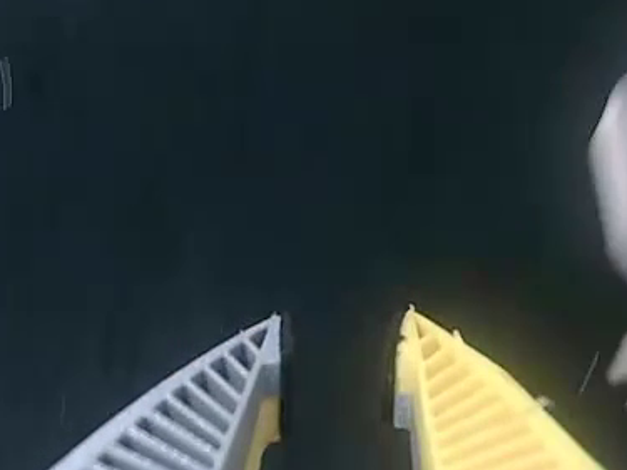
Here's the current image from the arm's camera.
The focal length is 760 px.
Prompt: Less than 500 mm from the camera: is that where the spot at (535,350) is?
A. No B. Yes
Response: B. Yes

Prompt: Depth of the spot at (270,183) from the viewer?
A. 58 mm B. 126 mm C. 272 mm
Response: C. 272 mm

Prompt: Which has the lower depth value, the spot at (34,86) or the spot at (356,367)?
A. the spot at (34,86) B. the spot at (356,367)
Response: B. the spot at (356,367)

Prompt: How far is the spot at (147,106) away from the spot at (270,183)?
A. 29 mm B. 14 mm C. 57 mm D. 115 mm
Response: C. 57 mm

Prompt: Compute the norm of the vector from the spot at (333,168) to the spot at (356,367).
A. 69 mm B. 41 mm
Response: A. 69 mm

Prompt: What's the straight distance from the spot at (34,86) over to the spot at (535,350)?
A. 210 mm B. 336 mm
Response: A. 210 mm

